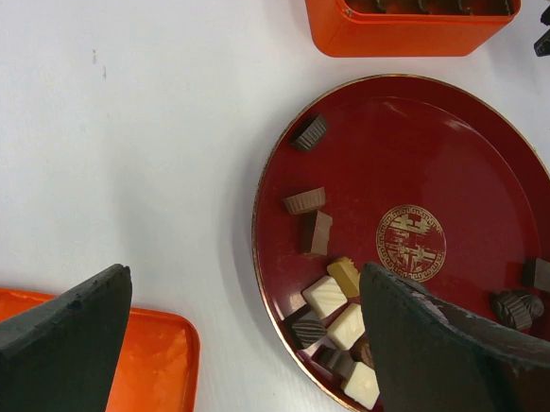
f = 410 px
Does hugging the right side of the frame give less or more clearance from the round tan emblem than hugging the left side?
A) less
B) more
A
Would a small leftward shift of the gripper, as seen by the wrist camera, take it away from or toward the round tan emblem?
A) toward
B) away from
B
